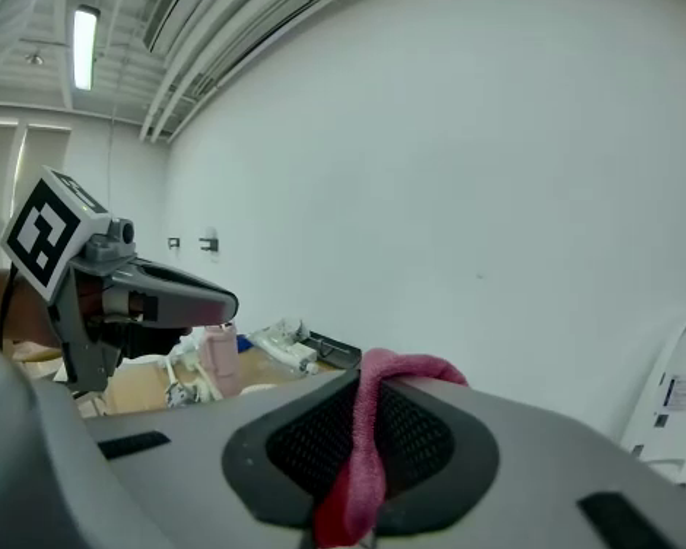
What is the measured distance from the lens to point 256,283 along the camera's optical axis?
1.314 metres

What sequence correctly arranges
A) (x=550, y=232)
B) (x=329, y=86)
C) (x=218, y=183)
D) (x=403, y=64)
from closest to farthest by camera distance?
(x=550, y=232)
(x=403, y=64)
(x=329, y=86)
(x=218, y=183)

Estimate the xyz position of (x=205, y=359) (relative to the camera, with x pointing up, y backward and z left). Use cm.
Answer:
(-25.4, -58.4, 41.0)

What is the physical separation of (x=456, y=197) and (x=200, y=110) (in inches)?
119.47

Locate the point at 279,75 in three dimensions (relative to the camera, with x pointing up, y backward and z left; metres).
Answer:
(1.296, -1.118, 0.445)

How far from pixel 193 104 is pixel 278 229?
2590mm

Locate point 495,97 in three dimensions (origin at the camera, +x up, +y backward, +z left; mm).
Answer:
(582, -495, -490)

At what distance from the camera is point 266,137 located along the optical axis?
119.2 cm

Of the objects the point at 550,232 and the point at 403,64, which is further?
the point at 403,64

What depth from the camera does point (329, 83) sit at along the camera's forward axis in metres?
0.886

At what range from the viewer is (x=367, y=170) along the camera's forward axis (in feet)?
2.639

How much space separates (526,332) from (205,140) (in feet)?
9.281

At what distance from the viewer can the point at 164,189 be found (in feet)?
9.715

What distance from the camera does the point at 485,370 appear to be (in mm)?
601

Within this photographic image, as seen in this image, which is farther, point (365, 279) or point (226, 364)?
point (365, 279)

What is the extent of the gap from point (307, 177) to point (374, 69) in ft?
1.922

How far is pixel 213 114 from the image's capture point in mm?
1755

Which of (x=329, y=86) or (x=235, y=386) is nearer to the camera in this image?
(x=235, y=386)

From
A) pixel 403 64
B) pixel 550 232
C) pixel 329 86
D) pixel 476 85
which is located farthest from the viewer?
pixel 329 86

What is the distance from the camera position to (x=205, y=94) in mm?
1798

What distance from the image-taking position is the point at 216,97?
174.6cm

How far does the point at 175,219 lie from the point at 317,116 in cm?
252.3

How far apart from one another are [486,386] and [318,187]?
3.374ft
